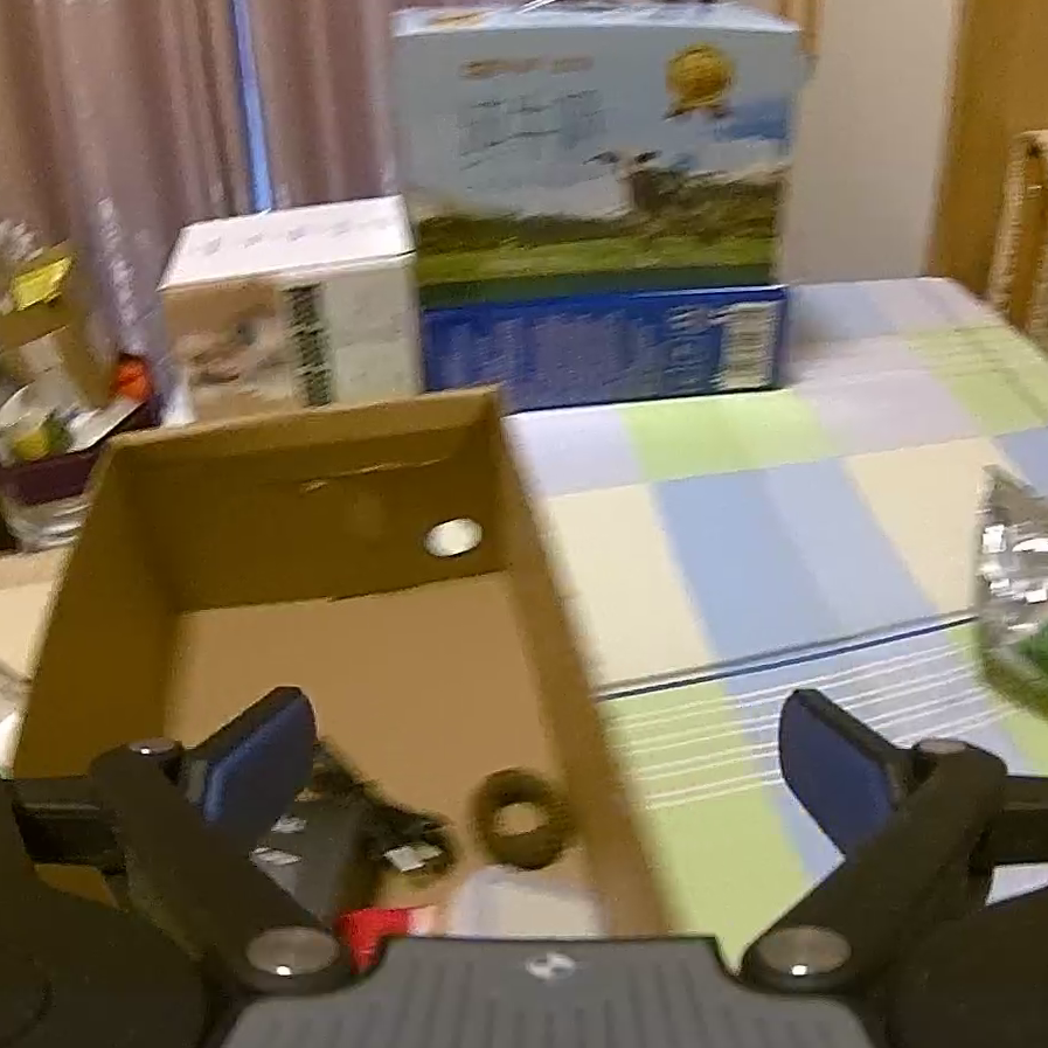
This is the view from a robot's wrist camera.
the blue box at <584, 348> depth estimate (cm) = 64.5
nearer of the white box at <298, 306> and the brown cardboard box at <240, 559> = brown cardboard box
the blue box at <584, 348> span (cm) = 27.8
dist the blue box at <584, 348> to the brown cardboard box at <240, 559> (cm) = 30.0
